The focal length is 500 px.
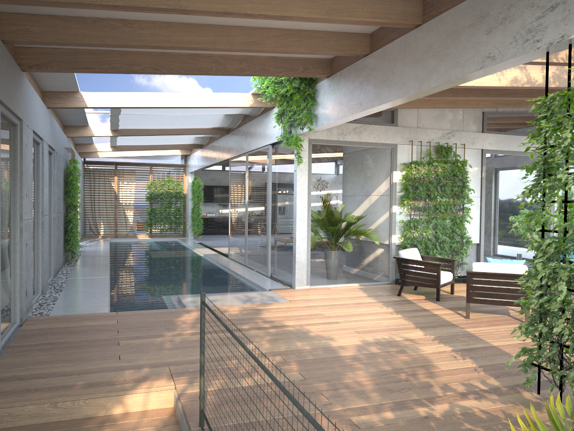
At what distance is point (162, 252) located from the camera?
51.2 ft

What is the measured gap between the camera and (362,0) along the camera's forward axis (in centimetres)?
502

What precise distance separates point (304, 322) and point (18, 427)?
3448 millimetres

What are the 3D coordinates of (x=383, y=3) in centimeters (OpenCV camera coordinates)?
(99, -218, 510)

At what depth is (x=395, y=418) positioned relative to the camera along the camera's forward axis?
3.52 meters

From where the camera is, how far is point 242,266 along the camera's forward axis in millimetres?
11891

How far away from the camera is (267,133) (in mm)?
10331

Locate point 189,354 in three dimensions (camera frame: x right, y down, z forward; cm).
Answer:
(-96, 138, 491)

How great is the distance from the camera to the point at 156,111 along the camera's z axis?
1014 cm

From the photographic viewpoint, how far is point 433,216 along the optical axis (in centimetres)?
956

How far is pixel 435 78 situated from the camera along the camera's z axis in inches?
197

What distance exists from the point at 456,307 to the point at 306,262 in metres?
2.67

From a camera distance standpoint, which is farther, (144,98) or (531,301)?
(144,98)

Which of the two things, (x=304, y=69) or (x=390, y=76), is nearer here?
(x=390, y=76)

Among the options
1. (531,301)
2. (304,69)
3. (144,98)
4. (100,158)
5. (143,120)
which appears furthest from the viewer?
(100,158)

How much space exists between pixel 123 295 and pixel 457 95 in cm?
649

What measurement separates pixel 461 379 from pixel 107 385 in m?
2.99

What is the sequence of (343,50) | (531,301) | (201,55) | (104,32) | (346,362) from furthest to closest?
(201,55), (343,50), (104,32), (346,362), (531,301)

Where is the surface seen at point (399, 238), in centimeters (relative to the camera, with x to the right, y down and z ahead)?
(212, 43, 937)

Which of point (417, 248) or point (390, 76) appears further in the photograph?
point (417, 248)

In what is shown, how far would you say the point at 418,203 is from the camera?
9.44 meters

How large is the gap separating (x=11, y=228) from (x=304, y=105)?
4.46m

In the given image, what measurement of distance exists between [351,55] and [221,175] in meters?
17.8
